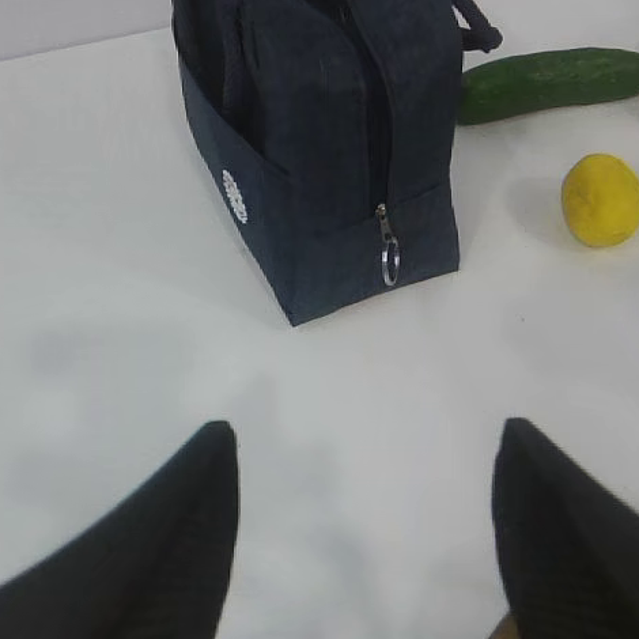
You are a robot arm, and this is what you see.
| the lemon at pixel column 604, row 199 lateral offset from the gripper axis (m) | 0.155 right |
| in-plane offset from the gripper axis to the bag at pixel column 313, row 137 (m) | 0.021 left, 0.028 up |
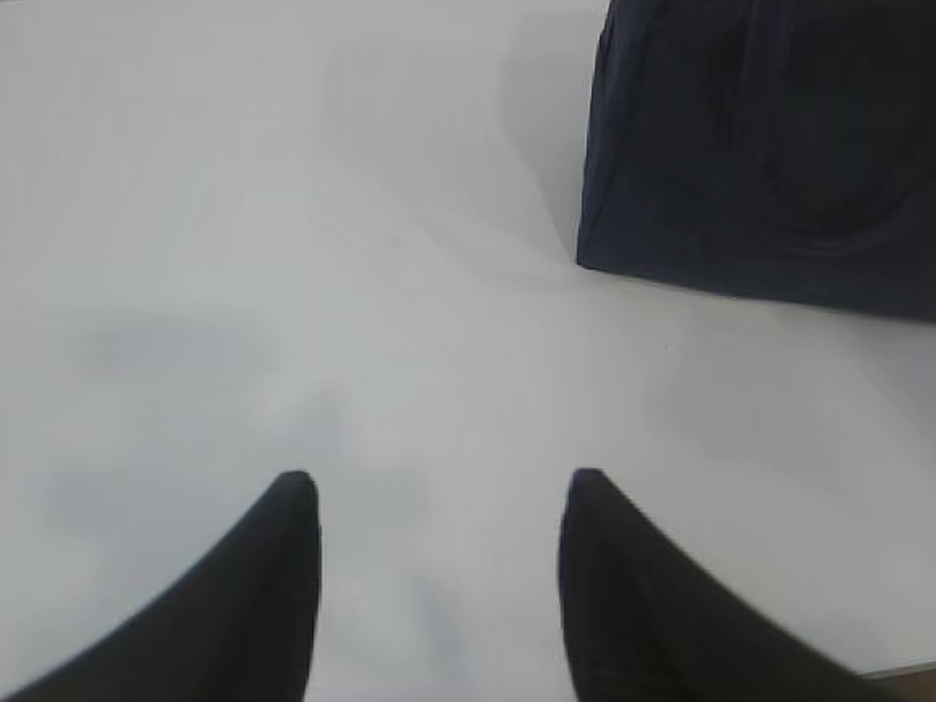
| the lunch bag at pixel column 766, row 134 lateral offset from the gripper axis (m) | 0.121 right |
